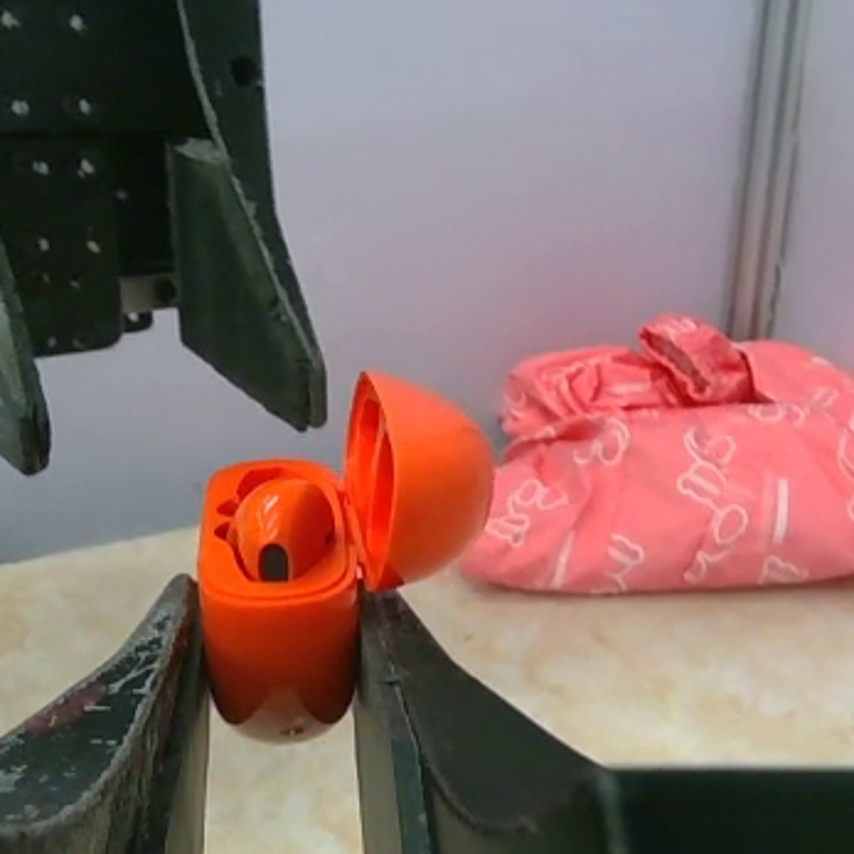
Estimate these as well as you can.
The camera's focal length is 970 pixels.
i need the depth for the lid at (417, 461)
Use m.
0.116 m
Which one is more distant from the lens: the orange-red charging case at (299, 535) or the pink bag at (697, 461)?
the pink bag
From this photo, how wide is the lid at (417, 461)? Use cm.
2.0 cm
